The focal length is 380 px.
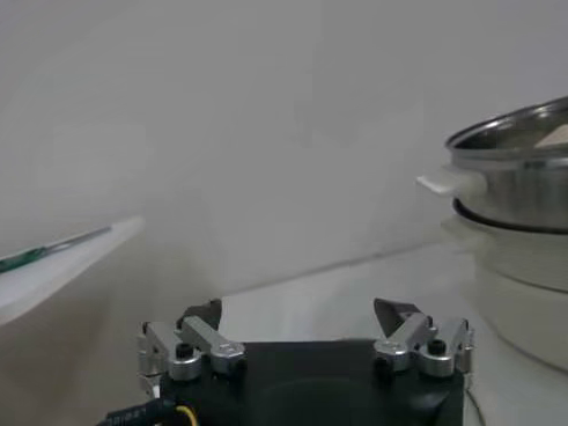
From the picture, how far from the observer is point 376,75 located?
0.66m

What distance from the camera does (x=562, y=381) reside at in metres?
0.36

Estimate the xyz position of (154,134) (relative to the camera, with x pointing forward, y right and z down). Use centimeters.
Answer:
(67.1, -23.0, -13.8)

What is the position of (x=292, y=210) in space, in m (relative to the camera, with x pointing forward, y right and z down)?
(0.725, 0.015, -0.005)

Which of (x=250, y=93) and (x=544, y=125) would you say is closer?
(x=544, y=125)

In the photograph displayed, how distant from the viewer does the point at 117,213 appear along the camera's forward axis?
27.86 inches

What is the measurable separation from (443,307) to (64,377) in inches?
31.53

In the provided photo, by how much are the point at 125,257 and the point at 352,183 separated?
462 millimetres

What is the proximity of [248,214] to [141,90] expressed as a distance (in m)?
0.29

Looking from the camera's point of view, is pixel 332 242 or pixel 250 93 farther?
pixel 332 242

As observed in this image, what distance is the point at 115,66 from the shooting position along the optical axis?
635 mm

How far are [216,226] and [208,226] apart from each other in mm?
15

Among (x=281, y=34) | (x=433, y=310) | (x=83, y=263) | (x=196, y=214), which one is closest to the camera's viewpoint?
(x=83, y=263)

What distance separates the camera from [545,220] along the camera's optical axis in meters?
0.32

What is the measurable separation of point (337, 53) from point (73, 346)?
2.598 ft

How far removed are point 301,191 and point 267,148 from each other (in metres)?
0.10

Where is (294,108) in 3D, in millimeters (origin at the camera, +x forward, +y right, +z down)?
(670, 18, -184)

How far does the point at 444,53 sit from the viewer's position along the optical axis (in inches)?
25.74

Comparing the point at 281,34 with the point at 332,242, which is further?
the point at 332,242

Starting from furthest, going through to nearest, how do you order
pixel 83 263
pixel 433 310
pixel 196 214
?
pixel 196 214
pixel 433 310
pixel 83 263

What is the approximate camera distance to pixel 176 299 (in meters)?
0.77

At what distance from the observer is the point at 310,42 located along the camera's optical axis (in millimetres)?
642

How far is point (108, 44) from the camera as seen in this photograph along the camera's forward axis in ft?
2.05
